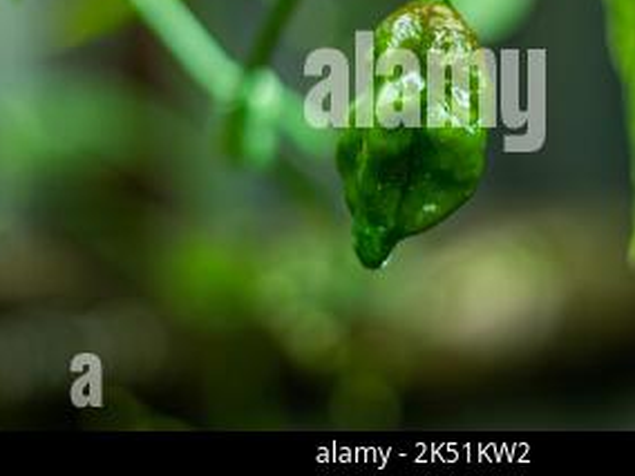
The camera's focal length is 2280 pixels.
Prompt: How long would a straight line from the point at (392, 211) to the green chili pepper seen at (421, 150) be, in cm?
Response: approx 1.1 centimeters

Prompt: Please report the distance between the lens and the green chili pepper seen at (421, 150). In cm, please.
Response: Close to 37.4 centimeters.

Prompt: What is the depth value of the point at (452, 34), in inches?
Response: 15.2 inches or so.

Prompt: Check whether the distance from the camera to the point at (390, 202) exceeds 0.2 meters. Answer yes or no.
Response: Yes.

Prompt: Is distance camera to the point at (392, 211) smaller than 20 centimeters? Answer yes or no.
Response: No.

